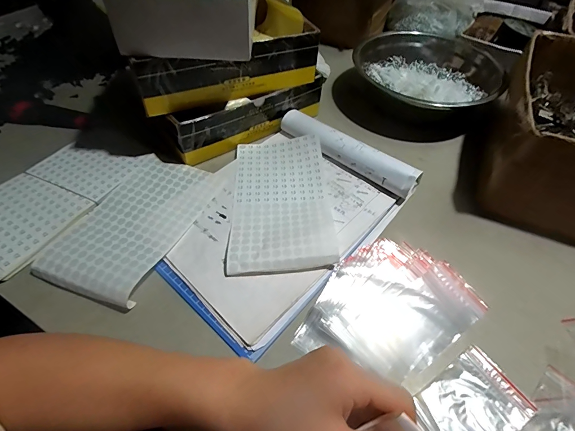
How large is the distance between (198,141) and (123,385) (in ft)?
0.996

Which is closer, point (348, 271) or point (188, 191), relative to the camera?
point (348, 271)

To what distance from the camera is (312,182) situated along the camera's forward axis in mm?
451

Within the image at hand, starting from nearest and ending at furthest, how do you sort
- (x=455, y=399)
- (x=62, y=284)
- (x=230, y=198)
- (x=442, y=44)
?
(x=455, y=399)
(x=62, y=284)
(x=230, y=198)
(x=442, y=44)

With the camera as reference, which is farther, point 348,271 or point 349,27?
point 349,27

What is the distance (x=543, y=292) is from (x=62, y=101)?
745 millimetres

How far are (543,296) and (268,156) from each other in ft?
1.229

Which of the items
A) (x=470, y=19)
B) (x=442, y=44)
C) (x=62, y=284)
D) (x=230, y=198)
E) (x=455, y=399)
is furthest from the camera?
(x=470, y=19)

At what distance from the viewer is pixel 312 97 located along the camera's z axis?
0.524 metres

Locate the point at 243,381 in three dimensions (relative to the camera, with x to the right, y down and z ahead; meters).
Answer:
(-0.033, 0.126, 0.253)

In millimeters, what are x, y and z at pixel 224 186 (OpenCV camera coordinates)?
(-86, -39, 442)

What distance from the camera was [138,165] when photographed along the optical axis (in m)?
0.452

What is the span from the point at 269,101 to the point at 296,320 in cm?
30.5

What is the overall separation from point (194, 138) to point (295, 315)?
264mm

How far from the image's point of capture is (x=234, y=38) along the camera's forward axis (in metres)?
0.365

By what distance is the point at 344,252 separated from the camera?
389 mm

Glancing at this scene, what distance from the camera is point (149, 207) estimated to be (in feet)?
1.349

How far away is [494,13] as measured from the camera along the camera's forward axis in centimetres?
74.2

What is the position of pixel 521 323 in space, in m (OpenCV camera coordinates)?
(0.246, 0.113, 0.354)

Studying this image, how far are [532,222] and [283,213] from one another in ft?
1.056

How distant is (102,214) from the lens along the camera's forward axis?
0.400 m

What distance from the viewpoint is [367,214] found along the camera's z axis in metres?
0.425

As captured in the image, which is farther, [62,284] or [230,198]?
[230,198]
